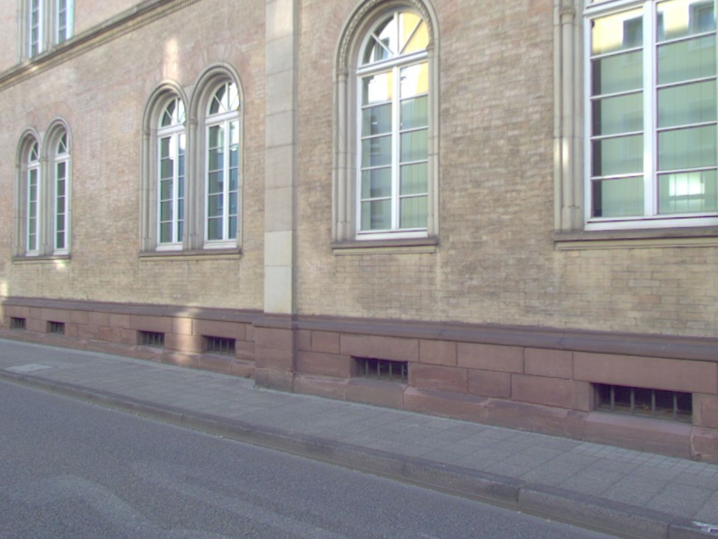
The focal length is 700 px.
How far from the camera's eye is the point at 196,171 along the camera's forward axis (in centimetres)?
1094

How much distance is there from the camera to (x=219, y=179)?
1131 cm

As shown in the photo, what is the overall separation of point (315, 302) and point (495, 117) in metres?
3.11

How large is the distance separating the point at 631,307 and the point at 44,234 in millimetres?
12299

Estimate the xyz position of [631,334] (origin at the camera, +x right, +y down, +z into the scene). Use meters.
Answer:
(2.30, 0.53, 6.06)

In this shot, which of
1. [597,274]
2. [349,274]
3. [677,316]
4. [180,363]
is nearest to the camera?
[677,316]

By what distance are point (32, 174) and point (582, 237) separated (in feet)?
43.8

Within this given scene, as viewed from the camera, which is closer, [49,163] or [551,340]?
[551,340]

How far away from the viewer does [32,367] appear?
1127 centimetres

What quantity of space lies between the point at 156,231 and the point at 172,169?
1.10 metres

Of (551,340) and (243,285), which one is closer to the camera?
(551,340)

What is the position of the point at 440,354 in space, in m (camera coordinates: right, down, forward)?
(0.83, 0.84, 7.27)

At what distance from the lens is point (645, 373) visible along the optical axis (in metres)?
5.93

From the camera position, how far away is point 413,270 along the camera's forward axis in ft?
24.9

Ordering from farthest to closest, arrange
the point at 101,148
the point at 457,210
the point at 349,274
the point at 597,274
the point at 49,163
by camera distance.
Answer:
the point at 49,163
the point at 101,148
the point at 349,274
the point at 457,210
the point at 597,274

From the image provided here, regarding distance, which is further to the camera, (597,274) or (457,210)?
(457,210)

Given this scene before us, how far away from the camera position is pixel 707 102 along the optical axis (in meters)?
6.37

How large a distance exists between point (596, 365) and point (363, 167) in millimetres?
3549

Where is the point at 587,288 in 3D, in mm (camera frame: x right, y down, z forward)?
(2038, 165, 6363)

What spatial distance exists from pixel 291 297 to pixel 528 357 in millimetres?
3276

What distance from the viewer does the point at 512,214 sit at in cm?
681

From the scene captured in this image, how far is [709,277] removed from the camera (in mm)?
5677

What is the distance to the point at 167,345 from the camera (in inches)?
436
